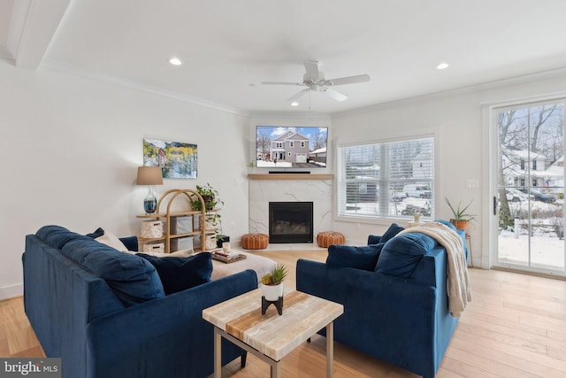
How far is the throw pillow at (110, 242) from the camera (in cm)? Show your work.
Endpoints: (96, 238), (129, 252)
Physical size: about 29.0 cm
Size in pixels = sqrt((129 - 96)^2 + (252 - 238)^2) = 36 px
Focal length: about 280 px
Distance from the camera = focal length * physical size / size in pixels = 280 * 29.0 / 36 = 225.6 cm
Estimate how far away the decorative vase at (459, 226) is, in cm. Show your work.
Endpoints: (449, 221), (468, 225)
Physical size: about 28.3 cm
Size in pixels = sqrt((468 - 449)^2 + (225 - 221)^2) = 19 px
Distance from the camera = focal length * physical size / size in pixels = 280 * 28.3 / 19 = 417.1 cm
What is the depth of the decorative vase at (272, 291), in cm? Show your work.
Endpoints: (261, 291), (283, 291)
Physical size: about 10.9 cm
Size in pixels = 283 - 261 = 22 px
Distance from the camera = focal length * physical size / size in pixels = 280 * 10.9 / 22 = 138.7 cm
